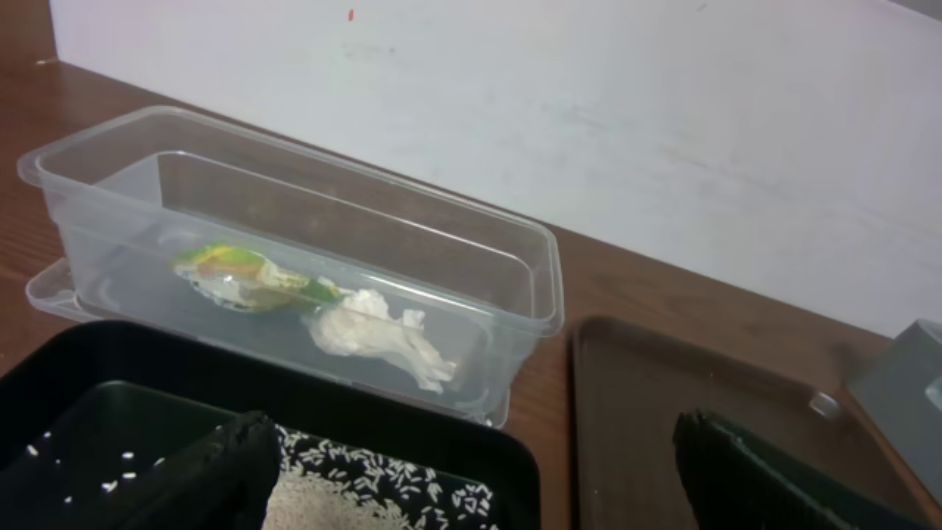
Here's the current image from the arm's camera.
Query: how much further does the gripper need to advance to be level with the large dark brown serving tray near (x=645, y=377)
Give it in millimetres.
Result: Around 269 millimeters forward.
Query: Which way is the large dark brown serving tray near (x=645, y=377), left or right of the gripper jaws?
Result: My answer: right.
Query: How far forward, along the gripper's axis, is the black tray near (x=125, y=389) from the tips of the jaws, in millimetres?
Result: 142 millimeters in the pointing direction.
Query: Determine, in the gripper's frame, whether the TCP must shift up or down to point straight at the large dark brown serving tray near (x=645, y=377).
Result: Move down.
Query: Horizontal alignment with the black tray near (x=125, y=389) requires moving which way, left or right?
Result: Left, I think.
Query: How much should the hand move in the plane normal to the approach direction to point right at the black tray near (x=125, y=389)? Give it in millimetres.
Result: You'd move 201 millimeters left and 112 millimeters down.
